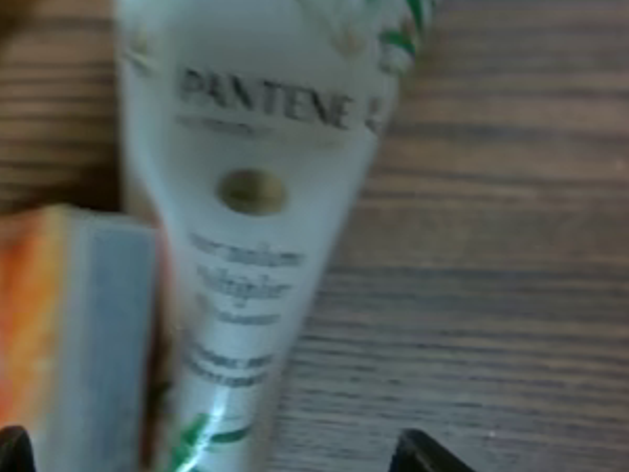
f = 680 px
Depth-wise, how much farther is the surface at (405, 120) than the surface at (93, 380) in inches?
1.4 in.
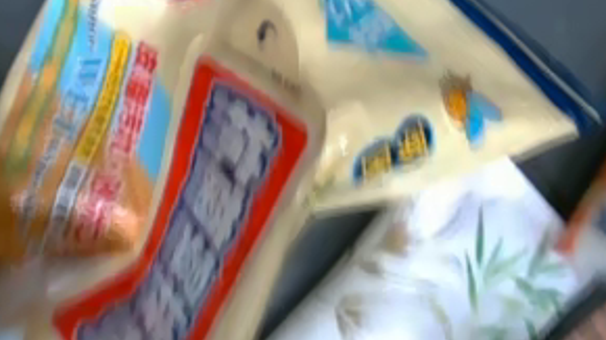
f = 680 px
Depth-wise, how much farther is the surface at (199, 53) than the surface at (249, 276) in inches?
0.9 in.
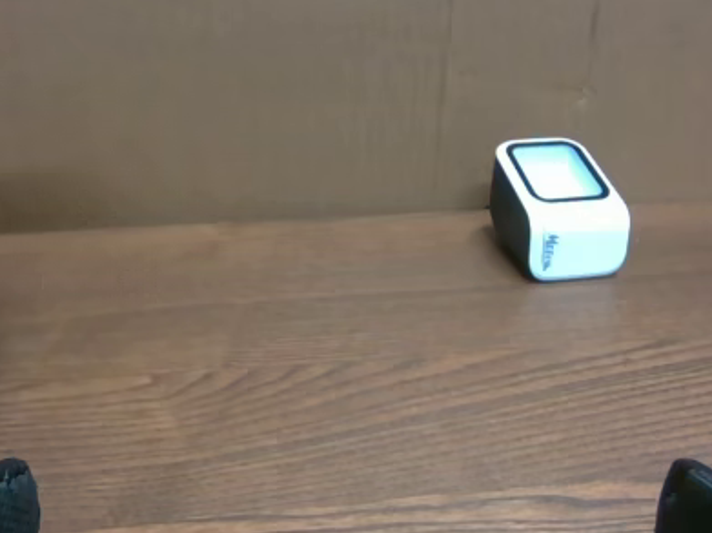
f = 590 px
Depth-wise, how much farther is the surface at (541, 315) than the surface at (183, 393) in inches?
3.4 in.
